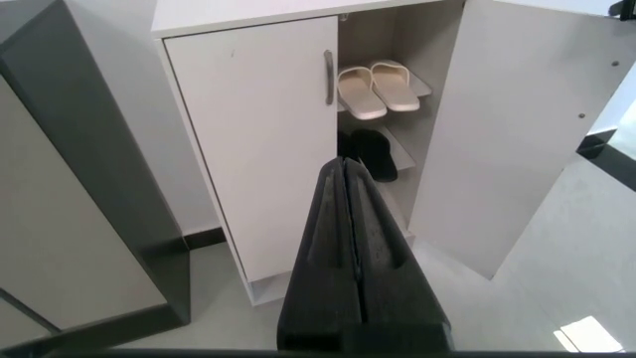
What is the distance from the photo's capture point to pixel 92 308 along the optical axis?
736 mm

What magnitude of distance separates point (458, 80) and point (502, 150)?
15.3cm

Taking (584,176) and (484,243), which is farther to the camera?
(584,176)

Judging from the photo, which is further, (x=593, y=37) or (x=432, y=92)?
(x=432, y=92)

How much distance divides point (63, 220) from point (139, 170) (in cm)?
23.9

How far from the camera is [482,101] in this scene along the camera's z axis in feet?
1.906

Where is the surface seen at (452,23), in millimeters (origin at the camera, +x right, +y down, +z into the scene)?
(239, -280, 564)

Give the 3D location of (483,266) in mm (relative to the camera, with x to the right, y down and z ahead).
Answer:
(403, 193, 782)

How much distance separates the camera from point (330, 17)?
1.498 feet

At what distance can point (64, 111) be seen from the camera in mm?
503

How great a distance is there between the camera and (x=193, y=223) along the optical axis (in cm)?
101.8

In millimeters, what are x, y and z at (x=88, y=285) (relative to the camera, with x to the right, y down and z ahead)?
(-469, 209, 681)

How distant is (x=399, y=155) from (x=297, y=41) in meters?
0.467

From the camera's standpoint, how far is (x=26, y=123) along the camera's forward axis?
435 mm

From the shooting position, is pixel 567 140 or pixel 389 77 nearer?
pixel 567 140

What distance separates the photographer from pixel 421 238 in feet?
2.883

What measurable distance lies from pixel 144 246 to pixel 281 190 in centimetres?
32.8

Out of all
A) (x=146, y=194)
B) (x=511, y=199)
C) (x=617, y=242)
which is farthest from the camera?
(x=617, y=242)

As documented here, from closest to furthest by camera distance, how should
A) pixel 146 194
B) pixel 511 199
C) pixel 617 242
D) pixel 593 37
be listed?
pixel 593 37, pixel 511 199, pixel 146 194, pixel 617 242

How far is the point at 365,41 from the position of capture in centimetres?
79.1

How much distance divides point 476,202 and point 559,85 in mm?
283

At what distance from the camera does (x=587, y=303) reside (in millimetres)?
909

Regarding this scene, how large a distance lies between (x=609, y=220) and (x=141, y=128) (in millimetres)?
1459
